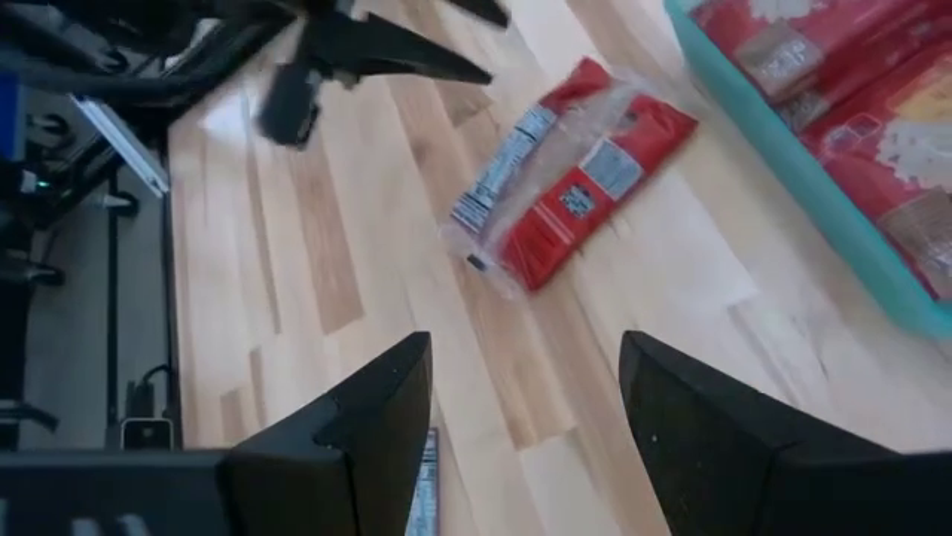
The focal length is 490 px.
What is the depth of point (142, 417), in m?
0.453
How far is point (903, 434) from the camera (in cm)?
23.1
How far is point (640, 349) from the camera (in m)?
0.096
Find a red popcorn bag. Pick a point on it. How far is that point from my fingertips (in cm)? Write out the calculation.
Where the fingertips would meet: at (528, 354), depth ≈ 10.9 cm
Red popcorn bag: at (610, 142), depth ≈ 33.4 cm
Ahead = object depth - fingertip depth = 33.4 - 10.9 = 22.5 cm
Right of the fingertips ≈ 7.8 cm
Down from the fingertips ≈ -10.7 cm
Total distance = √(ahead² + right² + down²) = √(22.5² + 7.8² + (-10.7)²) = 26.1 cm
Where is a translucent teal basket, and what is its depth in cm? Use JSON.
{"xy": [924, 314], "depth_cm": 20.6}
